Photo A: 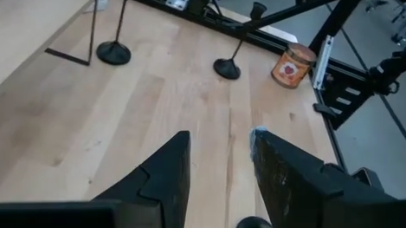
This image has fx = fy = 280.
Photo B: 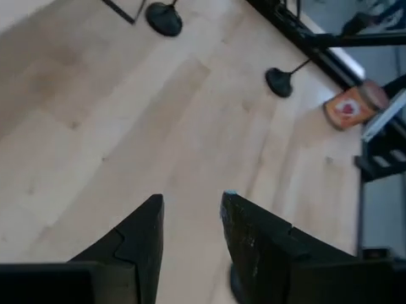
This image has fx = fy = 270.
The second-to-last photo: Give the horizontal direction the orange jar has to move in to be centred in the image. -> left
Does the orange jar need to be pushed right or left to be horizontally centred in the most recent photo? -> left
